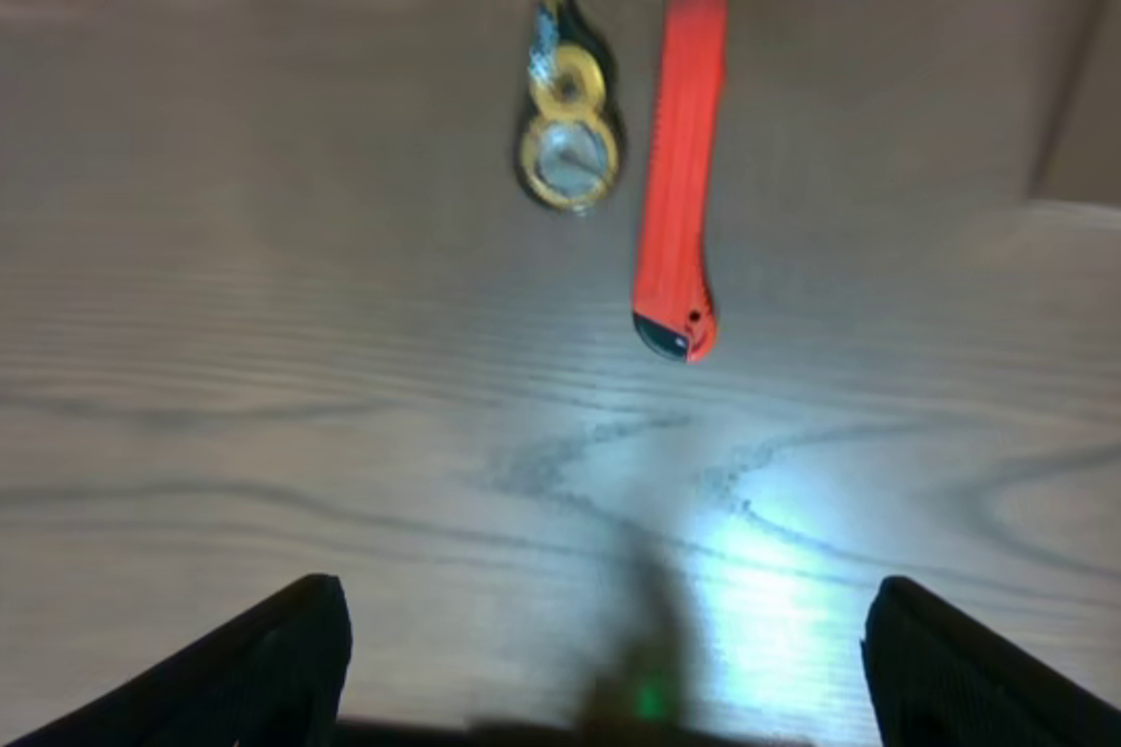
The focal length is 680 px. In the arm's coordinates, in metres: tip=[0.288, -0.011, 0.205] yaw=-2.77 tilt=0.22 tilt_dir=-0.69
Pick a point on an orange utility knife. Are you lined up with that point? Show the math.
Orange utility knife: at (671, 293)
Going straight down, the gripper lands at: (649, 330)
Gap right in the picture: about 0.008 m
Gap up in the picture: about 0.016 m
Picture right, in the arm's axes = (cos(yaw), sin(yaw)) = (cos(-2.77), sin(-2.77)) = (-0.932, -0.363)
Picture up, in the arm's axes = (-sin(yaw), cos(yaw)) = (0.363, -0.932)
Move = gap right * picture right + gap up * picture up = 0.008 * (-0.932, -0.363) + 0.016 * (0.363, -0.932) = (-0.002, -0.018) m
Target = tip + move = (0.288, -0.011) + (-0.002, -0.018) = (0.286, -0.029) m
Length of the move = sqrt((-0.002)^2 + (-0.018)^2) = 0.018 m
Lined up (within 0.02 m)? 0.018 < 0.02, so yes
